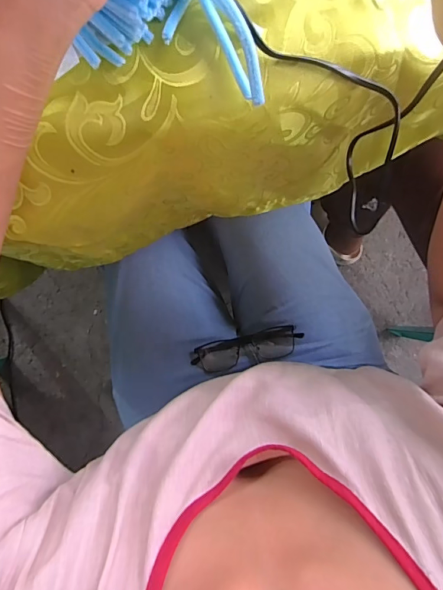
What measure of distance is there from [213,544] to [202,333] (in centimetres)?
30.5

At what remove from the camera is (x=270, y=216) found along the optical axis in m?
0.48

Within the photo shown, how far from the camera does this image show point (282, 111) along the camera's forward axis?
0.27 m

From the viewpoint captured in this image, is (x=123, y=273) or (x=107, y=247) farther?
(x=123, y=273)

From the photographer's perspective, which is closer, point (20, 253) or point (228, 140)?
point (228, 140)

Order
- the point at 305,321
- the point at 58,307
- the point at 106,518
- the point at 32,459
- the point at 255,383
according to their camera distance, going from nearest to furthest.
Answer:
the point at 106,518
the point at 32,459
the point at 255,383
the point at 305,321
the point at 58,307

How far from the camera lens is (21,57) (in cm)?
19.3

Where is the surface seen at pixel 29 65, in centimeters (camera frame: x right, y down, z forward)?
(-9.8, -11.8, 19.8)

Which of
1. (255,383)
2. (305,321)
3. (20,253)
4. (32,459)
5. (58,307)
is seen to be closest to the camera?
(32,459)

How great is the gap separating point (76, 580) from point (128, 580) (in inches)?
1.09

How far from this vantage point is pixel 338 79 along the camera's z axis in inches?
10.25

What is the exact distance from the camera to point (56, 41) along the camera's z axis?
199 mm

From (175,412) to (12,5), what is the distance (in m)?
0.29

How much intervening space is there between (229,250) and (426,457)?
0.36m

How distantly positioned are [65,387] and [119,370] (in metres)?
0.57

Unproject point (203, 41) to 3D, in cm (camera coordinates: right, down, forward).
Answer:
(-1.2, -16.7, 25.3)

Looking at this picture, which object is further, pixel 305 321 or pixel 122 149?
pixel 305 321

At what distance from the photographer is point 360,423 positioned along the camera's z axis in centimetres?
28.2

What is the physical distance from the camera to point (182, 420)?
335mm

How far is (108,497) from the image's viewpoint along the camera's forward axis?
0.826ft

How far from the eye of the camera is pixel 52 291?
3.301 ft

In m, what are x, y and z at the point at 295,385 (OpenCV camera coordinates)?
(0.066, 0.081, 0.344)

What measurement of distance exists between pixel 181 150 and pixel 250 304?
0.28 metres
